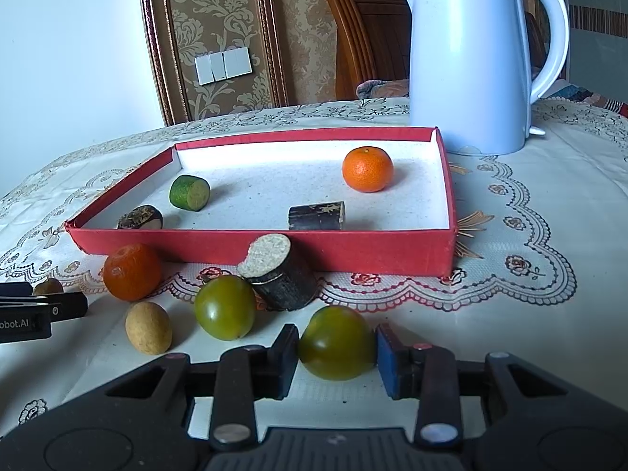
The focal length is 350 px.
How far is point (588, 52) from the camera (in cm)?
232.8
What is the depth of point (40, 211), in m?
0.40
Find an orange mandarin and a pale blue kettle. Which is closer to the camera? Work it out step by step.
Orange mandarin: at (368, 168), depth ≈ 27.9 cm
Pale blue kettle: at (474, 56), depth ≈ 31.6 cm
Depths: 27.9 < 31.6
Answer: orange mandarin
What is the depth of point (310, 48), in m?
1.13
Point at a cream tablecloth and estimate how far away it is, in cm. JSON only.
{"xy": [583, 230], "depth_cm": 22.3}
